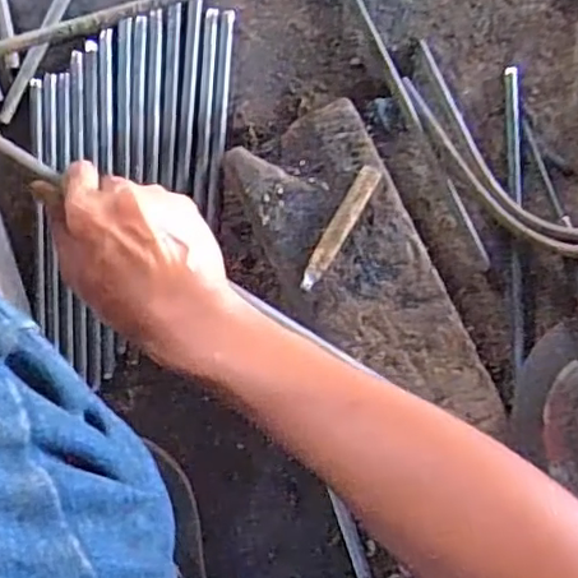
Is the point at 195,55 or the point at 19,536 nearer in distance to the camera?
the point at 19,536

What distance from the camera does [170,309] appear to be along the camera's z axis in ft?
1.27

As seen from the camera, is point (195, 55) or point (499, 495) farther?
point (195, 55)

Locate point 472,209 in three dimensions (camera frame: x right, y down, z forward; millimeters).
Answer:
(172, -75, 700)

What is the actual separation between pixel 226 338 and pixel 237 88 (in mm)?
351

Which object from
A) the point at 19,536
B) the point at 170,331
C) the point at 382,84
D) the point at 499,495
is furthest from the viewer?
the point at 382,84

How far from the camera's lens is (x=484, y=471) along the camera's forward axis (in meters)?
0.33

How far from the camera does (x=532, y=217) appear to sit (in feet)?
2.30

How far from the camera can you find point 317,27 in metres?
0.68

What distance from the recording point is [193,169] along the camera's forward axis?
64.6 centimetres

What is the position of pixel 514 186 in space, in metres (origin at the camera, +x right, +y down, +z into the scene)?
(0.213, -0.098, 0.709)

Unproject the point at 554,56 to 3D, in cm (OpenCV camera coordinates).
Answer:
(26.1, -23.1, 73.9)

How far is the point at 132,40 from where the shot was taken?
0.63 meters

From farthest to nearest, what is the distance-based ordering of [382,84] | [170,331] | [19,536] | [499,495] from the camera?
1. [382,84]
2. [170,331]
3. [499,495]
4. [19,536]

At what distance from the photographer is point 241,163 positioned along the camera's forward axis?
60.9cm

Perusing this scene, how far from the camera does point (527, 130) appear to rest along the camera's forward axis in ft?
2.38

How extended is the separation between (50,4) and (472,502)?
0.54 metres

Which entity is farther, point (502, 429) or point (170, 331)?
point (502, 429)

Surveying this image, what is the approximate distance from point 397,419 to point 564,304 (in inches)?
16.26

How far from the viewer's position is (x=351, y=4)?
0.68 meters

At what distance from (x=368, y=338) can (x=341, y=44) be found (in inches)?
11.00

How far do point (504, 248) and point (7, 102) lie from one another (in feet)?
1.55

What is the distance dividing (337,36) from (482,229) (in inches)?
8.97
